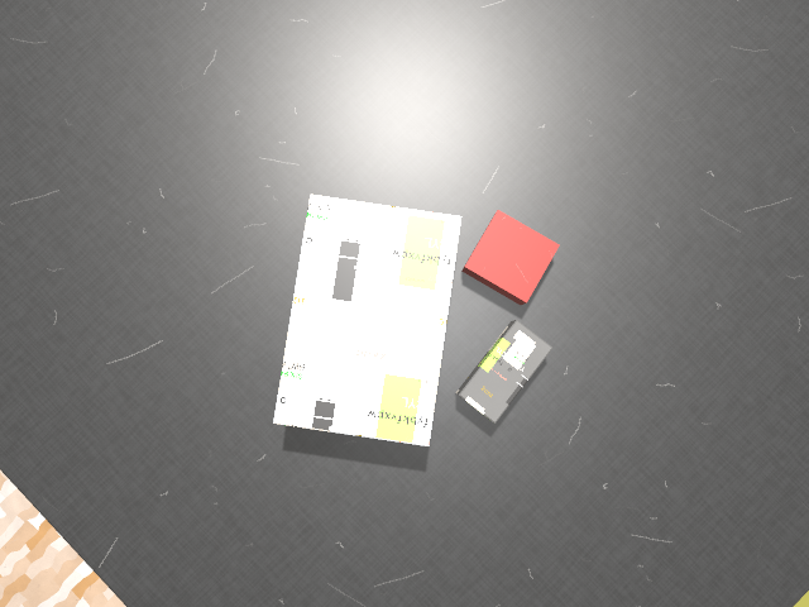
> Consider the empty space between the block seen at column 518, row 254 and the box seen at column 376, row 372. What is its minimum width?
Approximately 0.7 cm.
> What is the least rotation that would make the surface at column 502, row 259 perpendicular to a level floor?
Approximately 90°.
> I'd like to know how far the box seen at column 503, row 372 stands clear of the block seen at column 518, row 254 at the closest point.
Approximately 1.2 cm.
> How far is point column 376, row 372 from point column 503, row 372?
Approximately 8.0 cm.
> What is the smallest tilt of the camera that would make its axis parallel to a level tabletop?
Approximately 85°.
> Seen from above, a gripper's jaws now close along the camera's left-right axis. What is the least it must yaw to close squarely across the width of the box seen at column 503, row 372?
Approximately 35°.
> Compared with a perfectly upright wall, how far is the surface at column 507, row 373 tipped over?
Approximately 90°.
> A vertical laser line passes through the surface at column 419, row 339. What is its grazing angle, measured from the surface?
Approximately 90°.
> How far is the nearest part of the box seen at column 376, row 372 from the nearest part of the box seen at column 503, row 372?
Approximately 1.5 cm.
